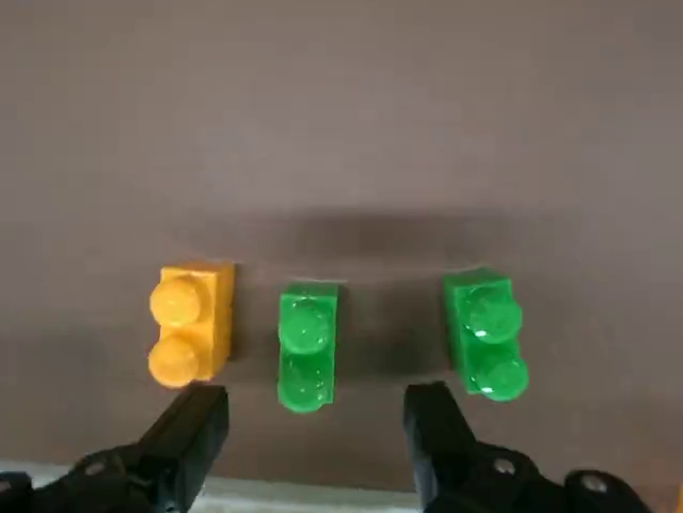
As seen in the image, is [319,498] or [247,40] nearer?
[247,40]

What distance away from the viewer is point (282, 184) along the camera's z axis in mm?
251

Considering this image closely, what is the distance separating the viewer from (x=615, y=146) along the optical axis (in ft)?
0.80

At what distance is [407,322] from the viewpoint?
261mm

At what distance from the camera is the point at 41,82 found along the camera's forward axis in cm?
24.6

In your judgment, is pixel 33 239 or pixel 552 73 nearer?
pixel 552 73

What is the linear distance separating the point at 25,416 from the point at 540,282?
34.8 cm

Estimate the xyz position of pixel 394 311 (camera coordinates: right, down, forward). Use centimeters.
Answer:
(3.1, 3.2, 26.0)

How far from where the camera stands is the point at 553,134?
0.24 meters

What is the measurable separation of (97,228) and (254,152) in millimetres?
111

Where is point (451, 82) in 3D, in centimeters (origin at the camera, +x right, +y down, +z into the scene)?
(6.3, -10.4, 24.1)

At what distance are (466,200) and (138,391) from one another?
245mm

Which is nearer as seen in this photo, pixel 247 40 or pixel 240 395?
pixel 247 40

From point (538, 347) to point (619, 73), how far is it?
0.558ft

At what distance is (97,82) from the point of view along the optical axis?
0.24 metres

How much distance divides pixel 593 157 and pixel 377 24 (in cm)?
15.1

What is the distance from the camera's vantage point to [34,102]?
0.813ft

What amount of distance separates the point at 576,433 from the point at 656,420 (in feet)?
0.17

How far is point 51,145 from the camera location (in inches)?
9.89

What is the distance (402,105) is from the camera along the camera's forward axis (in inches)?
9.57

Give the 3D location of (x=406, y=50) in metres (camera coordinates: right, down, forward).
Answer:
(0.036, -0.122, 0.239)
